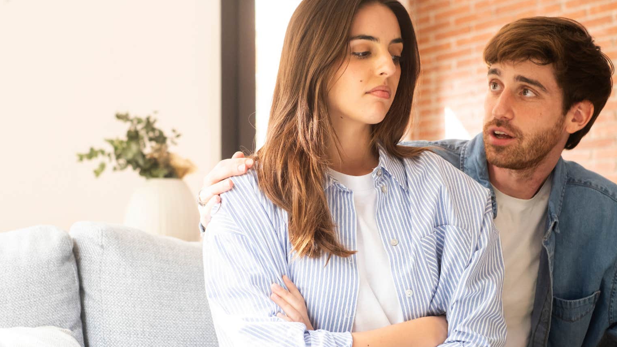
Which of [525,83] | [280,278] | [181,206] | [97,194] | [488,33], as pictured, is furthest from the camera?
[488,33]

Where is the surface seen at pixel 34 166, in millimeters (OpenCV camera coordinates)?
(-1566, -40, 4009)

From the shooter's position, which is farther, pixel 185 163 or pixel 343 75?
pixel 185 163

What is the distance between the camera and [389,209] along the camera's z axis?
1376 mm

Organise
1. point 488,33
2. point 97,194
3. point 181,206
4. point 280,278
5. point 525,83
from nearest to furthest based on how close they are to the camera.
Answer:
point 280,278, point 525,83, point 181,206, point 97,194, point 488,33

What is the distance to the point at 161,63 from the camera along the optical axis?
4483 millimetres

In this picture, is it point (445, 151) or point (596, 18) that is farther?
point (596, 18)

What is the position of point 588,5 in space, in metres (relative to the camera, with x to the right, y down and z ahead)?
(1.81, -1.09, 4.52)

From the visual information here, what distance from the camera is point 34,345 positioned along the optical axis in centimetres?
147

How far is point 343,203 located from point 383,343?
0.29 m

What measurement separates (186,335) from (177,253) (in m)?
0.22

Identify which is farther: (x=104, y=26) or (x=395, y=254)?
(x=104, y=26)

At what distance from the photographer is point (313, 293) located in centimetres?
127

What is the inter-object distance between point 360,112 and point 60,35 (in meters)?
3.26

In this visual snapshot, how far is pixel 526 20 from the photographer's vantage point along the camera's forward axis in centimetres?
184

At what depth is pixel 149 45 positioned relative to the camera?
4.46 metres

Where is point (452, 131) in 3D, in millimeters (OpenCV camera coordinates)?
(1088, -320, 5262)

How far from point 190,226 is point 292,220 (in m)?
1.23

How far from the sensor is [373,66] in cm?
138

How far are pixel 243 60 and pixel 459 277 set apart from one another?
12.1 feet

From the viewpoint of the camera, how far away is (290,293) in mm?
1241

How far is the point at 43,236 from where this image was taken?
1725 mm

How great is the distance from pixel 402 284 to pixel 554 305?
597 millimetres
